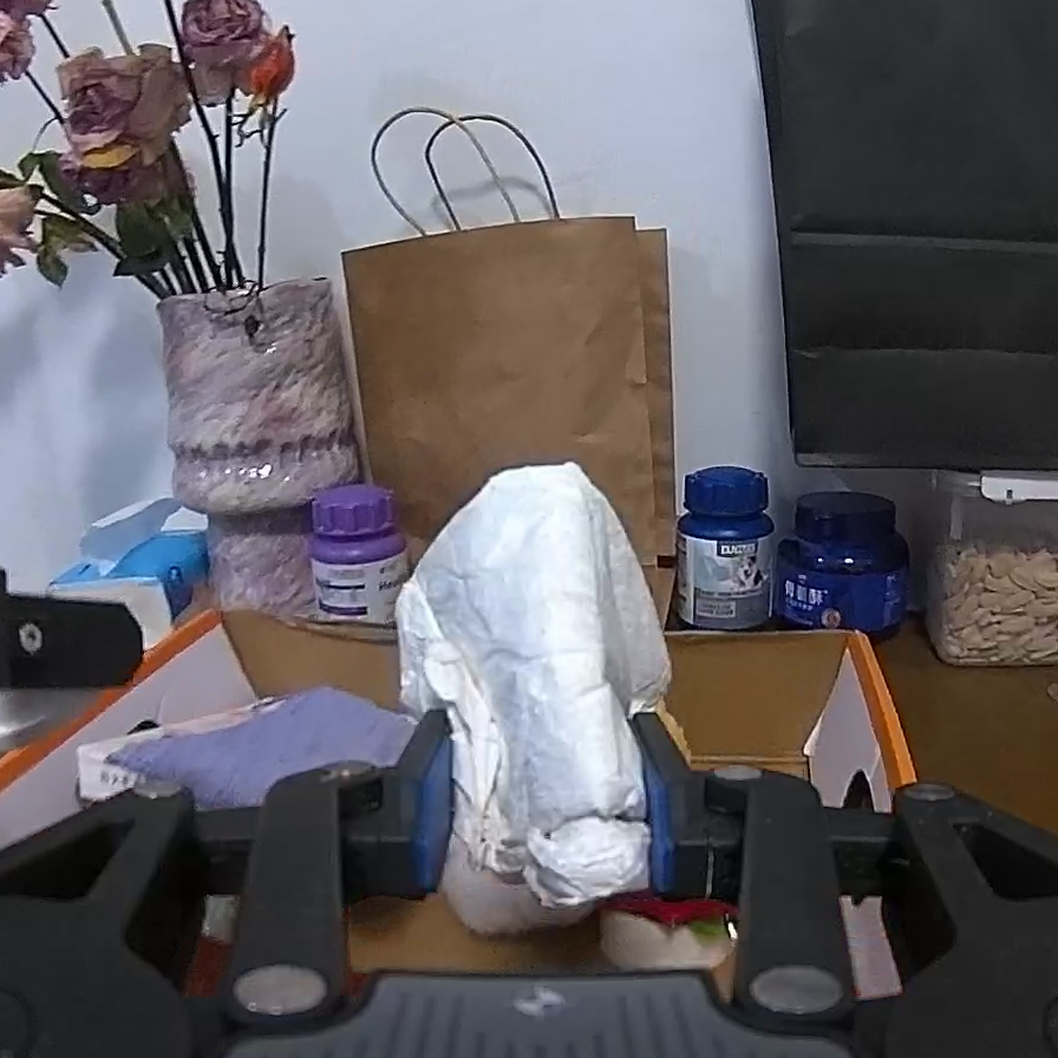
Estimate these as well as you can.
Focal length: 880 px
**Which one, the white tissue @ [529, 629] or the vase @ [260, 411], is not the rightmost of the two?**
the vase

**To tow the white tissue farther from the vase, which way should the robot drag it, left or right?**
right

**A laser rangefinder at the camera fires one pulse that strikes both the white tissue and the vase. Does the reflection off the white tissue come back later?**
no

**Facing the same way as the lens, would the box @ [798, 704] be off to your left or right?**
right

